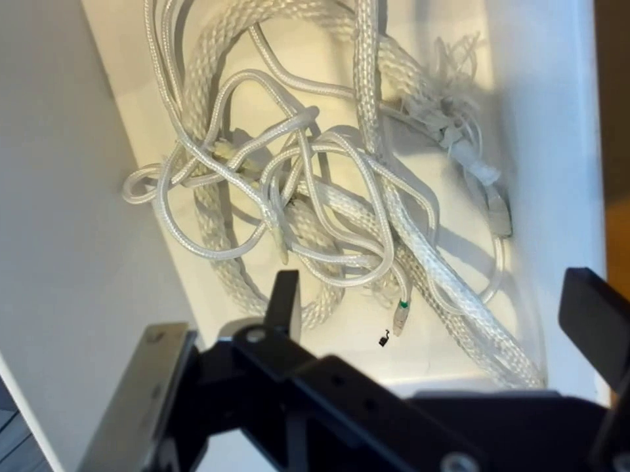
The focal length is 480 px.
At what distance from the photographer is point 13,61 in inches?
11.71

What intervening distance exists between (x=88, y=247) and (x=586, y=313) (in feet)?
0.99

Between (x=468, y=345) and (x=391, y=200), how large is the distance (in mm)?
123

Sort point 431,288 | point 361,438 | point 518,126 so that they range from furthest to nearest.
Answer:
point 431,288, point 518,126, point 361,438

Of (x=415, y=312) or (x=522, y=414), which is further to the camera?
(x=415, y=312)

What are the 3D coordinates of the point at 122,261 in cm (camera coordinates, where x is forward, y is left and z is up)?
(36.1, 14.0, -1.9)

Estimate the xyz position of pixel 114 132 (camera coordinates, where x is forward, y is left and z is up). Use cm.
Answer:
(36.9, 14.8, 7.7)

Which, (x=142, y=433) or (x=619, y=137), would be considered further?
(x=619, y=137)

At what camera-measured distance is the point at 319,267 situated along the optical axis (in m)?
0.36

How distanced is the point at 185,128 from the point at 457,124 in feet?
0.62

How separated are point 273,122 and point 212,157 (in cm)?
5.0

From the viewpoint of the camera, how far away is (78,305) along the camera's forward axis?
0.32m

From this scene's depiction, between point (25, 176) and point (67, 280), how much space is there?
0.222ft

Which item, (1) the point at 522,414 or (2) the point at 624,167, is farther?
(2) the point at 624,167

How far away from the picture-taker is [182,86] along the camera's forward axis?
0.35 m

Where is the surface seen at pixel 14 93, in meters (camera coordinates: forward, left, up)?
(0.295, 0.176, 0.084)

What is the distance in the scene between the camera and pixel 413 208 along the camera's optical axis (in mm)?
327

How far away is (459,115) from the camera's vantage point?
29.8 centimetres

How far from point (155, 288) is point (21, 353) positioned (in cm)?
12.1

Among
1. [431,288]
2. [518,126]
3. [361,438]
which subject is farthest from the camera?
[431,288]

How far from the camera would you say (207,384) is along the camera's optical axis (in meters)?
0.11

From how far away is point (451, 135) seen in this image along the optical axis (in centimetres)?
30.3

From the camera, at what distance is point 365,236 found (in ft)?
1.14
